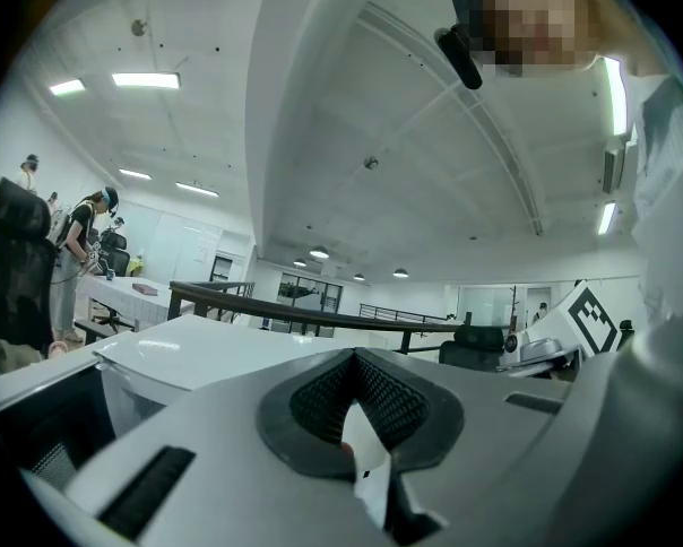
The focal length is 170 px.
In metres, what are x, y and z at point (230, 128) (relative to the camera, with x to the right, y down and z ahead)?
(-2.046, -2.603, 2.188)

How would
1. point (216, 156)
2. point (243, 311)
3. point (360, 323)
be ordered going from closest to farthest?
1. point (243, 311)
2. point (360, 323)
3. point (216, 156)

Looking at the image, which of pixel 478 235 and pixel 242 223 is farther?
pixel 242 223

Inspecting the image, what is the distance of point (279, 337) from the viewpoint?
14.38 inches

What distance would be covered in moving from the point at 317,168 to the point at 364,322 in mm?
3204

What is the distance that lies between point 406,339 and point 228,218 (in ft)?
17.87

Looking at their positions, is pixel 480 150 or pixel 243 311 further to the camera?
pixel 480 150

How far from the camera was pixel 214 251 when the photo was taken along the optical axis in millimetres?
4134

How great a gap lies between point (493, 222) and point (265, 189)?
4838 mm

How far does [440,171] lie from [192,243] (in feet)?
19.67

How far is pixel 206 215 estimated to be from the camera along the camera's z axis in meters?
4.01

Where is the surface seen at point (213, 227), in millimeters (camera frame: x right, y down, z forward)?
(-3634, -1267, 4108)

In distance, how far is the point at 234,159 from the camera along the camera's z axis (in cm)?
303.3

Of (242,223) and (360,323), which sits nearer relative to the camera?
(360,323)

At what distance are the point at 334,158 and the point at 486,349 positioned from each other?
340.7 cm

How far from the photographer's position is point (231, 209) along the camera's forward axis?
14.507ft

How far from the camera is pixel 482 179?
2262mm

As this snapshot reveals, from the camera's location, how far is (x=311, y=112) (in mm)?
1860

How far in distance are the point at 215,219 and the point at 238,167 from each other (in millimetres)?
1720

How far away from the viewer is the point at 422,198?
3.27 meters

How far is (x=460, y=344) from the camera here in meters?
1.04

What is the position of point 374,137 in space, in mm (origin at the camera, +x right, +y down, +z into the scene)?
(494, -2082, 2144)

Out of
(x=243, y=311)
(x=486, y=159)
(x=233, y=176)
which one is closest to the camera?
(x=243, y=311)
